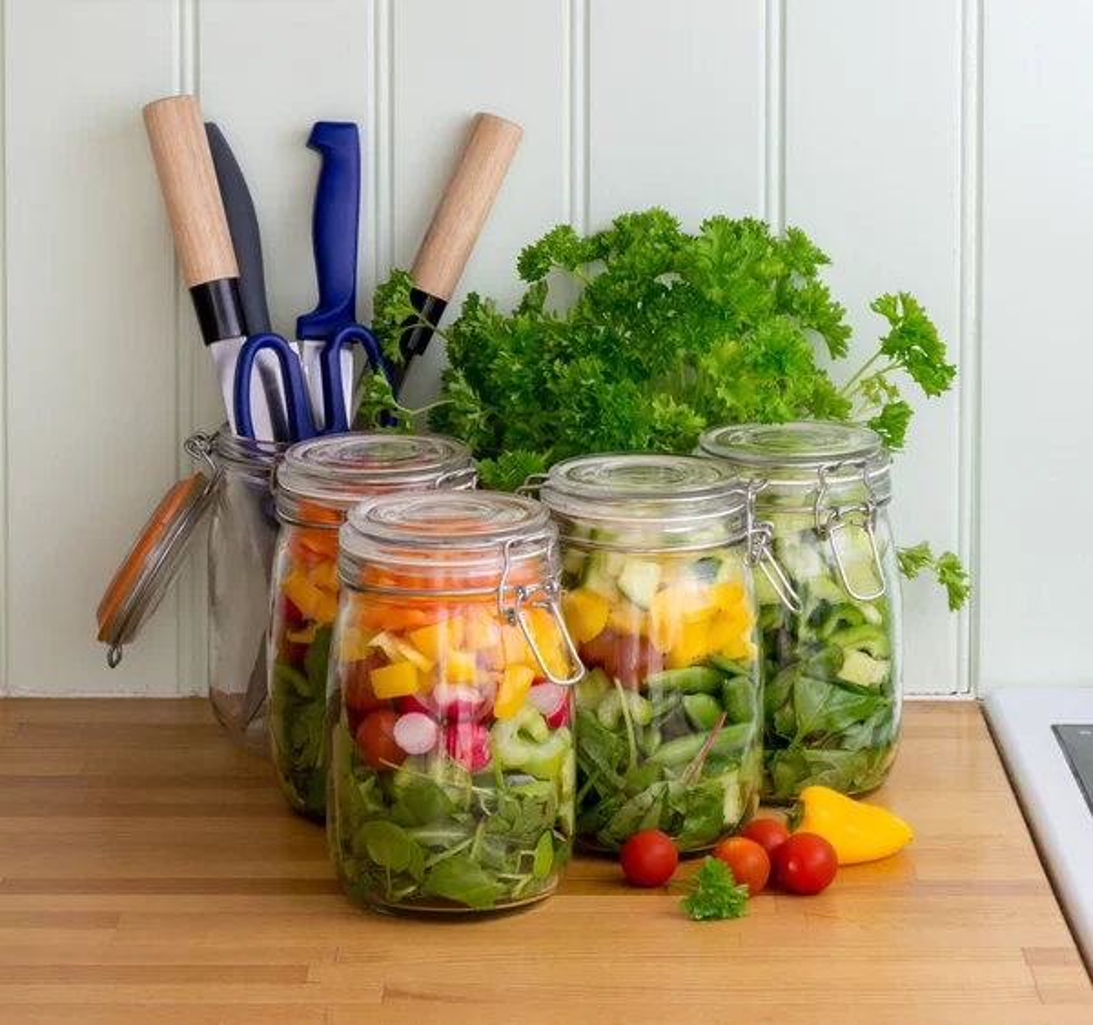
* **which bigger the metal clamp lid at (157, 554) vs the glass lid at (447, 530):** the metal clamp lid
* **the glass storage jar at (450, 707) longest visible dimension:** 17.1 centimetres
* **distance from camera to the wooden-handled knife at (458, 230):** 120.5 centimetres
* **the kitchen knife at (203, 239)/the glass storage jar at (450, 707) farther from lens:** the kitchen knife
